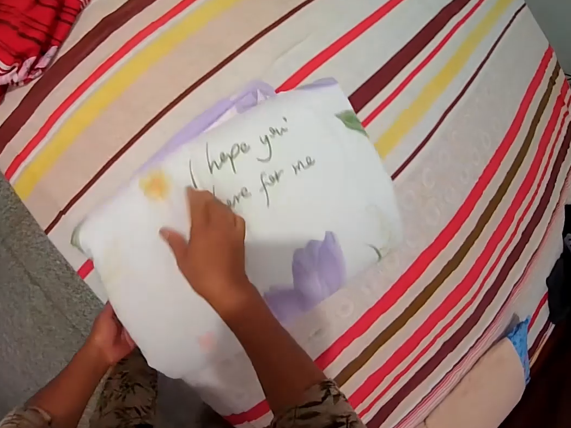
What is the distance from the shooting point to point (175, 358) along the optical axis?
488 mm

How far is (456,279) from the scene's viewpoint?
2.537 ft

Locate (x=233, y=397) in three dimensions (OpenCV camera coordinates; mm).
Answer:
(-93, 407, 660)

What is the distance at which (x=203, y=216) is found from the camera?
423 mm

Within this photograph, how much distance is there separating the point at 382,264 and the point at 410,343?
24.3cm

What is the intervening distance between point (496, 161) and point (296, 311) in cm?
68.1

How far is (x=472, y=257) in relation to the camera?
30.90 inches

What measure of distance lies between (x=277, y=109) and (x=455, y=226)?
54.7cm

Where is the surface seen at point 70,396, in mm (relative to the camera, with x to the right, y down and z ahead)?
(-272, 256, 336)

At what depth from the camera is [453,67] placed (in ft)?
2.403

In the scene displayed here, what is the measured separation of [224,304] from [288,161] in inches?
8.84

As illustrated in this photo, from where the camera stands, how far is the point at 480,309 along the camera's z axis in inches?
32.29

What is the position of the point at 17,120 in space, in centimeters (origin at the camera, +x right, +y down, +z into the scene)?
(-51.6, -19.1, 48.8)

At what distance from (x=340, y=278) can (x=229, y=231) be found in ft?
0.741

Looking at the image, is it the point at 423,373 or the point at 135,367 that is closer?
the point at 135,367

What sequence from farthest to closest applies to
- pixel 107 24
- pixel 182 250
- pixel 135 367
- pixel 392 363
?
pixel 392 363 > pixel 135 367 > pixel 107 24 > pixel 182 250

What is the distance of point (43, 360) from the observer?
933 millimetres

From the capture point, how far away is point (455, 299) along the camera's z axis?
77.7cm

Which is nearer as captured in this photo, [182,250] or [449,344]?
[182,250]

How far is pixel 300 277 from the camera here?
1.679ft

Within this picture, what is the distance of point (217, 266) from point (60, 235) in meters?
0.387

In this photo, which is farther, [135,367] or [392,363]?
[392,363]

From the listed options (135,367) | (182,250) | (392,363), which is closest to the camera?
(182,250)
